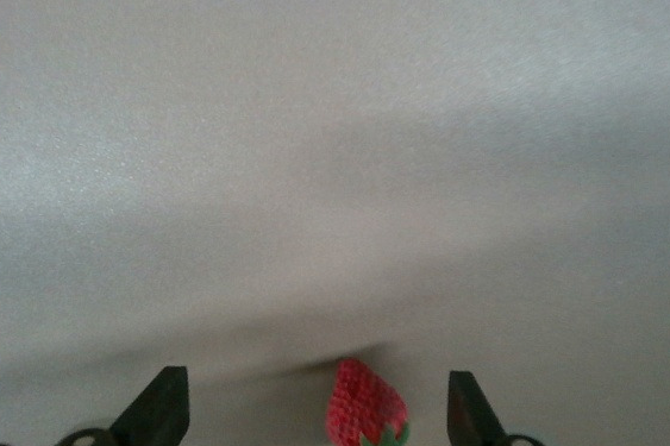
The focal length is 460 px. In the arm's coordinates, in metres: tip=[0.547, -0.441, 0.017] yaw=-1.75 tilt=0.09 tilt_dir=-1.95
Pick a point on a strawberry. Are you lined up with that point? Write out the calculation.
Strawberry: pixel (365, 418)
Spot straight below the gripper: (317, 371)
Error right in the image: about 0.017 m
Error up in the image: about -0.008 m
Image right, in the arm's axes = (cos(yaw), sin(yaw)) = (cos(-1.75), sin(-1.75)) = (-0.178, -0.984)
Image up, in the arm's axes = (-sin(yaw), cos(yaw)) = (0.984, -0.178)
Move = error right * image right + error up * image up = 0.017 * (-0.178, -0.984) + (-0.008) * (0.984, -0.178) = (-0.011, -0.015) m
New position = tip + move = (0.547, -0.441) + (-0.011, -0.015) = (0.536, -0.456) m
Length of the move = sqrt((-0.011)^2 + (-0.015)^2) = 0.019 m
Lined up (within 0.02 m)? 0.019 < 0.02, so yes
